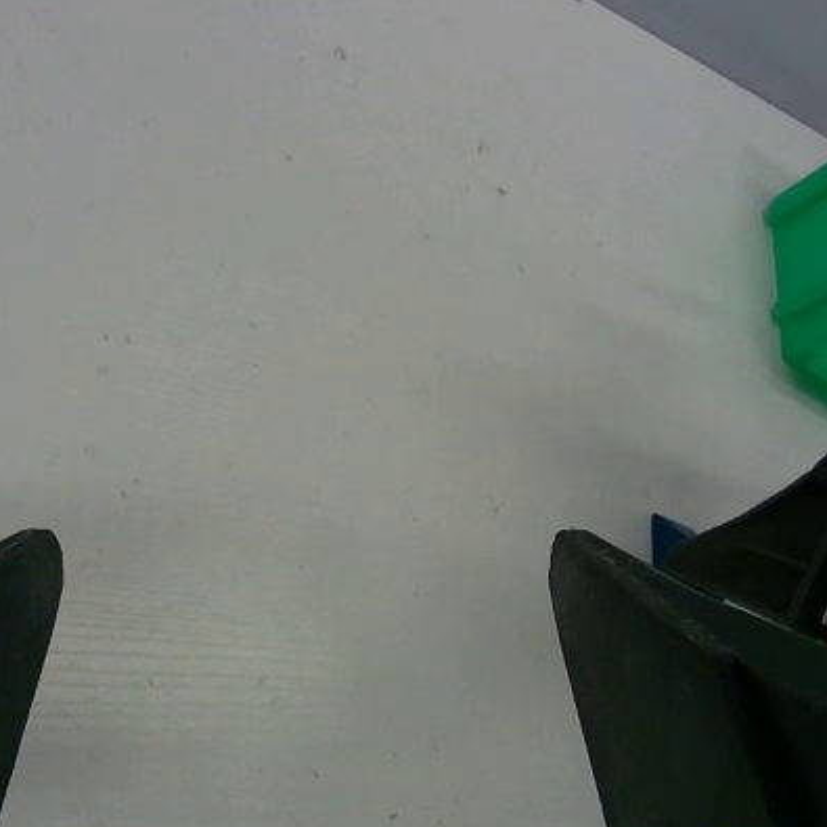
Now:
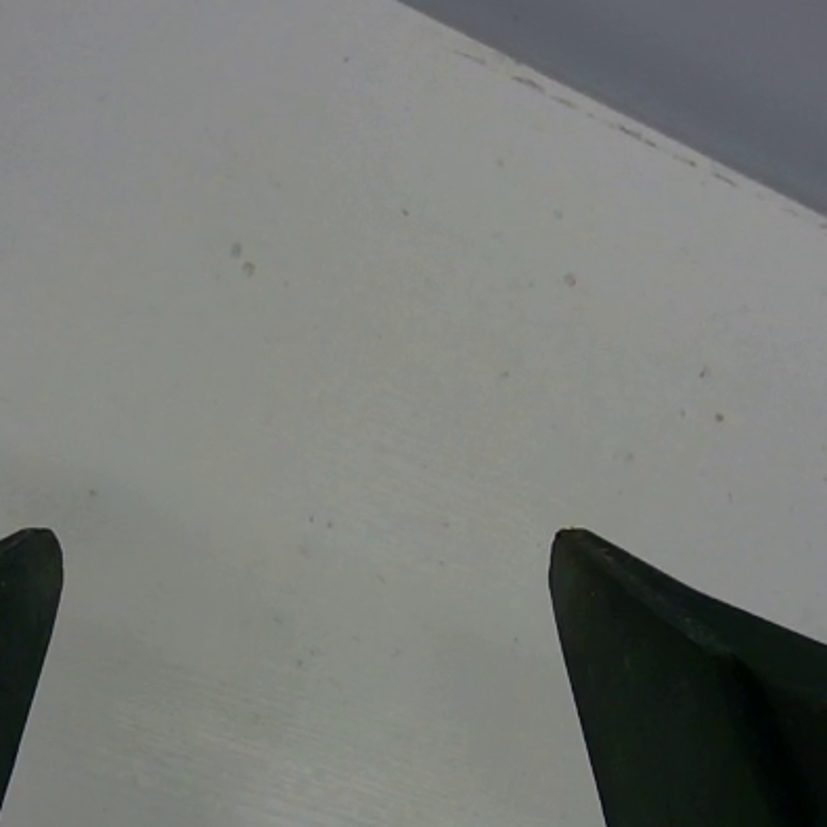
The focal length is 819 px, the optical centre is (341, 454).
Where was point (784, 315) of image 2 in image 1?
[544, 86]
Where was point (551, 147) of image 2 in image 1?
out of view
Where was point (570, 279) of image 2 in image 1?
[340, 53]
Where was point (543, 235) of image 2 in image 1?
[304, 4]
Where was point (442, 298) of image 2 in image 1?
[208, 77]
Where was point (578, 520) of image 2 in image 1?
[387, 305]
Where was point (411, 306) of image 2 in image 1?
[175, 87]
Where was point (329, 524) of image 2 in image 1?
[129, 339]
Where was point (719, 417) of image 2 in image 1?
[501, 191]
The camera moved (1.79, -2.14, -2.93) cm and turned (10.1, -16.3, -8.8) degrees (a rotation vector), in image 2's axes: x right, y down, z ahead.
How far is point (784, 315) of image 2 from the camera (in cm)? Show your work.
In image 1: (544, 86)
Lens distortion: small
With the camera's turn undone = (544, 86) rotated by (-10.1, 16.3, 8.8) degrees = (845, 269)
Disparity in x = 845 - 784 = 61 px
Pixels from centre = 845 - 341 = 504 px
Depth = (focal length * move right - pixels from centre * move ahead) / disparity = (819 * 1.79 - 504 * (-2.93)) / 61 = (1466.01 - (-1476.72)) / 61 = 2942.73 / 61 = 48.2 cm
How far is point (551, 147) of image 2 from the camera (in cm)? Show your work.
In image 1: out of view, so can't triangulate
Estimated depth ~ 48.9 cm
